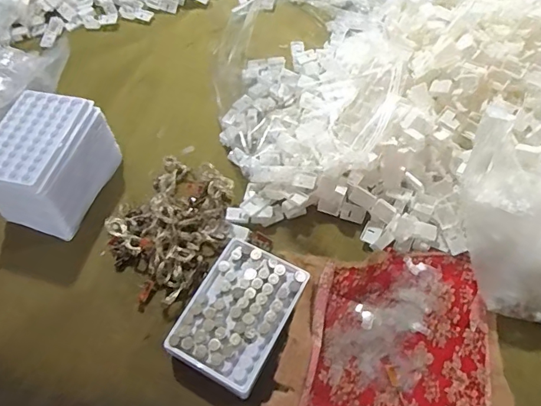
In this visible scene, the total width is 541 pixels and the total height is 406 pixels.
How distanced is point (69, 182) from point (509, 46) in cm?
52.9

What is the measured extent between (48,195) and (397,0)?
1.758ft

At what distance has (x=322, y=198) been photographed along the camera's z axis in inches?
20.91

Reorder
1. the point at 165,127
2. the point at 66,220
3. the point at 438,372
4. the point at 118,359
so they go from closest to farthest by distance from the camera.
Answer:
1. the point at 438,372
2. the point at 118,359
3. the point at 66,220
4. the point at 165,127

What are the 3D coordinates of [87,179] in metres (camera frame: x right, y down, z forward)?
(-0.222, -0.029, 0.564)

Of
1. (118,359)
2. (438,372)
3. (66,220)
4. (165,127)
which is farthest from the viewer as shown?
(165,127)

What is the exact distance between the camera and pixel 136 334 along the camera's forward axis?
503 mm

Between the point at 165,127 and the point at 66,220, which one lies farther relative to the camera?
the point at 165,127

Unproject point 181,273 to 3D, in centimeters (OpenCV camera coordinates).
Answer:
(-9.8, 7.8, 51.4)

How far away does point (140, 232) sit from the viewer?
1.809 feet

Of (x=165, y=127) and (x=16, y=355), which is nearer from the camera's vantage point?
(x=16, y=355)

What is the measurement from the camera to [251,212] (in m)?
0.54

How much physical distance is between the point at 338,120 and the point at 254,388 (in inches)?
12.31

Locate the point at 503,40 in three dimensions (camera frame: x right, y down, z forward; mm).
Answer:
(270, -189, 515)

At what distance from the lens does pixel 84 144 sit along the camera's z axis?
0.54m

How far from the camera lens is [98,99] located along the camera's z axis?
2.283 ft

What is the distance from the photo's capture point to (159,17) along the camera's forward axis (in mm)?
757

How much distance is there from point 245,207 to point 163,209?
0.316ft

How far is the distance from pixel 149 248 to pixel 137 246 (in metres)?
0.02

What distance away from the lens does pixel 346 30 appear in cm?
68.8

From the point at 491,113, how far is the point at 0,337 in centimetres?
56.4

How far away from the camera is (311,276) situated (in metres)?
0.49

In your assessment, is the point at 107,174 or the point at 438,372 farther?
the point at 107,174
